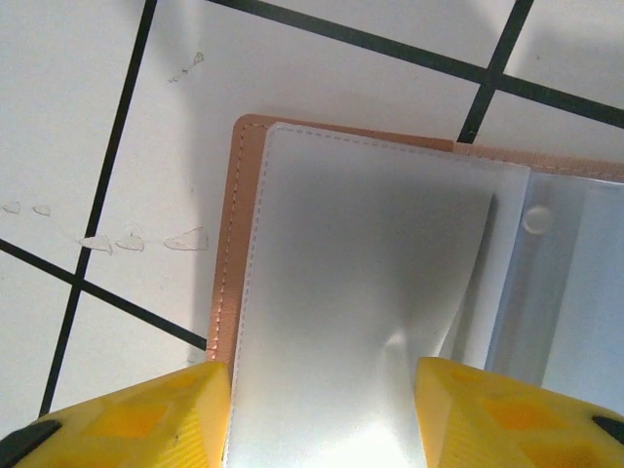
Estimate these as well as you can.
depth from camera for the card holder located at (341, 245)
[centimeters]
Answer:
roughly 10.0 cm
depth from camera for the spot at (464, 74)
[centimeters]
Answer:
roughly 9.7 cm
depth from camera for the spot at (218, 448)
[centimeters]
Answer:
roughly 8.5 cm
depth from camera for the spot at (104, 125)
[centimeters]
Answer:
roughly 12.2 cm
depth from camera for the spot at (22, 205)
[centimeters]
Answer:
roughly 13.3 cm
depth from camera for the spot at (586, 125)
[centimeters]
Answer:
roughly 9.1 cm
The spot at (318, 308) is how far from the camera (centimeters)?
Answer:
roughly 10.4 cm
